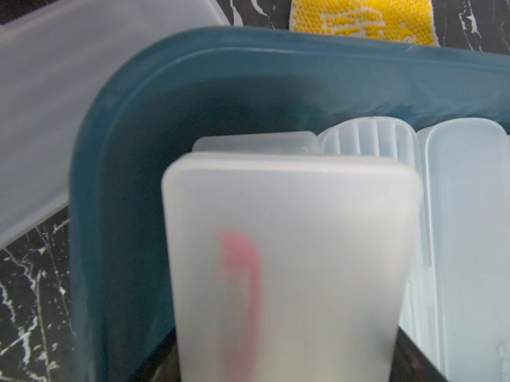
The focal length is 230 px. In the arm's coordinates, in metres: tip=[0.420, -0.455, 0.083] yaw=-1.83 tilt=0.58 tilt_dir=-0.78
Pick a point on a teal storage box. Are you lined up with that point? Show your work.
Teal storage box: pixel (317, 68)
Where the gripper would land: (256, 270)
Gap right in the image ~ 0.012 m
Gap up in the image ~ 0.096 m
Image right, in the arm's axes = (cos(yaw), sin(yaw)) = (cos(-1.83), sin(-1.83)) = (-0.256, -0.967)
Image up, in the arm's axes = (-sin(yaw), cos(yaw)) = (0.967, -0.256)
Move = gap right * image right + gap up * image up = 0.012 * (-0.256, -0.967) + 0.096 * (0.967, -0.256) = (0.090, -0.036) m
Target = tip + move = (0.420, -0.455) + (0.090, -0.036) = (0.510, -0.491) m
Length of the move = sqrt(0.090**2 + (-0.036)**2) = 0.097 m
Lined up (within 0.02 m)? 0.097 >= 0.02, so no
